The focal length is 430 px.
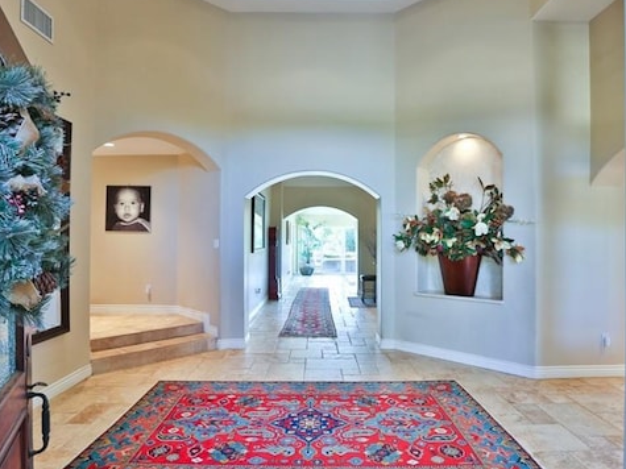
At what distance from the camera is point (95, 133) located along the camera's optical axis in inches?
178

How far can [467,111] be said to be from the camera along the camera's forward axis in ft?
16.3

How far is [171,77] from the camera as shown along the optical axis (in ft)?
16.7

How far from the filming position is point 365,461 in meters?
2.71

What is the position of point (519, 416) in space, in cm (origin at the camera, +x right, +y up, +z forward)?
(167, -147, 342)

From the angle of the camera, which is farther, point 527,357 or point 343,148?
point 343,148

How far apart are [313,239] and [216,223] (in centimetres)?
1296

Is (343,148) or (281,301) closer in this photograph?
(343,148)

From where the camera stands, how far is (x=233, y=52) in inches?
221

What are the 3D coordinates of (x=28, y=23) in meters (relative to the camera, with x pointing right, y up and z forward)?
(-2.30, 1.70, 3.52)

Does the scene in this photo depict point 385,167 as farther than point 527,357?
Yes

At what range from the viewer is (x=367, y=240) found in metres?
12.2

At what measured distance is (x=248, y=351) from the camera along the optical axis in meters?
5.50

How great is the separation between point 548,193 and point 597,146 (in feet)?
2.11

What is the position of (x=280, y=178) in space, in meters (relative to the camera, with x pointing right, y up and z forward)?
(-0.43, 0.73, 5.69)

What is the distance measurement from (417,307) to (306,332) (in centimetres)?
200

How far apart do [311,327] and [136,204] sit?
3435mm

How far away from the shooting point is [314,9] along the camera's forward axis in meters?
5.56

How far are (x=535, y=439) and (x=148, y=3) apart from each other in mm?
5662

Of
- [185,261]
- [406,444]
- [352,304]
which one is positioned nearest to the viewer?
[406,444]

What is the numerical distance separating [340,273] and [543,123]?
1433cm

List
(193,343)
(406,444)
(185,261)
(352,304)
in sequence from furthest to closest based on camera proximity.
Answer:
(352,304), (185,261), (193,343), (406,444)

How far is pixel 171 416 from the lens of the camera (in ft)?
11.2
